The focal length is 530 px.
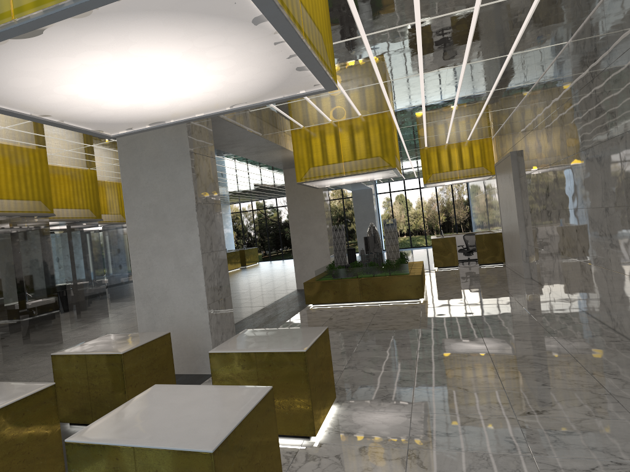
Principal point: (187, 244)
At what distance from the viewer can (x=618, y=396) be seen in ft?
22.3

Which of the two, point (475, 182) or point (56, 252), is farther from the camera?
point (475, 182)

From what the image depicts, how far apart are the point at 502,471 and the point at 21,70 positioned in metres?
5.86

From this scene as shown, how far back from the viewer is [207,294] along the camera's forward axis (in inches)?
405

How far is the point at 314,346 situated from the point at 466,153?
866 inches

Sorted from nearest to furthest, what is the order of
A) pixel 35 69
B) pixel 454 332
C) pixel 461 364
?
pixel 35 69 → pixel 461 364 → pixel 454 332

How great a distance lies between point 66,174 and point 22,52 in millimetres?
15688

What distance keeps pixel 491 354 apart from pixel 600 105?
16.2 feet

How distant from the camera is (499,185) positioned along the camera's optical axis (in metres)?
22.5

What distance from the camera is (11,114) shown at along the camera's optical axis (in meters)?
5.44

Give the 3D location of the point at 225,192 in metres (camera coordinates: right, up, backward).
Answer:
(2.76, 3.70, -37.84)

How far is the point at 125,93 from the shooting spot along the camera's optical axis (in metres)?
5.22

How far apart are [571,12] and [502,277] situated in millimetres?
12756

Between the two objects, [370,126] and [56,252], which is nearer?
[370,126]

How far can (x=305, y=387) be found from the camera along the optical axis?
6.37 meters

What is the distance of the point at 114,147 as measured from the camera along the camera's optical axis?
16841mm

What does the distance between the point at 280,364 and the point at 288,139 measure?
497 inches

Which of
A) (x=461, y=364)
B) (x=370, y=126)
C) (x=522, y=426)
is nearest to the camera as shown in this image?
(x=522, y=426)

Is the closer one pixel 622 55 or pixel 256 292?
pixel 622 55

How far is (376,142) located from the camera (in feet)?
53.0

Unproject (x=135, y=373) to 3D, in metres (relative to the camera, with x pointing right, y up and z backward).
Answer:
(-0.77, -1.91, -7.72)

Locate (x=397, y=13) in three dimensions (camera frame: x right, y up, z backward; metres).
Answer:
(3.39, 3.71, -8.45)

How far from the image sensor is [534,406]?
6790 millimetres
